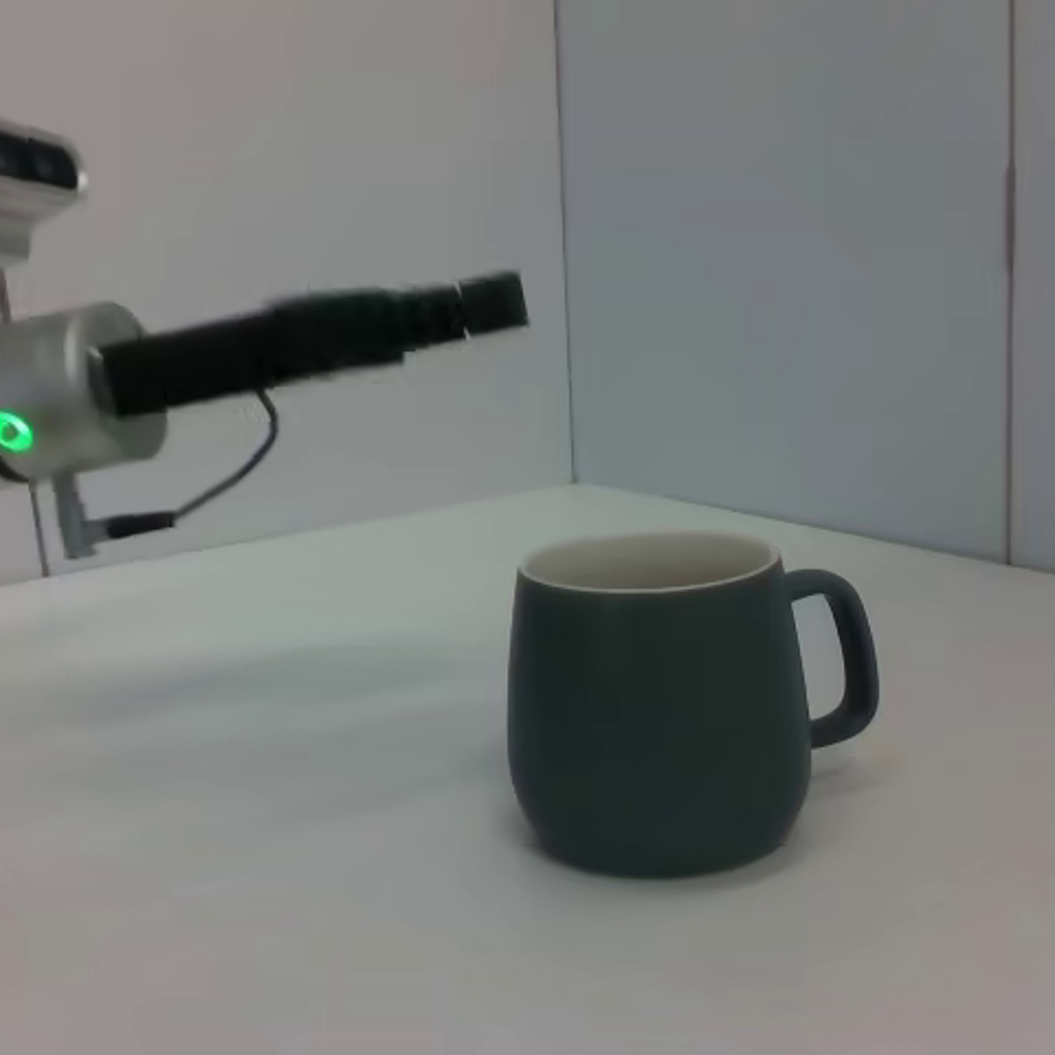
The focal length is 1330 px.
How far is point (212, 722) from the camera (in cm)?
56.1
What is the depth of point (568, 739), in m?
0.396
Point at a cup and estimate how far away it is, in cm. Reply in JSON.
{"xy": [671, 706], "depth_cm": 38.3}
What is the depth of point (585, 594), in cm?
38.7
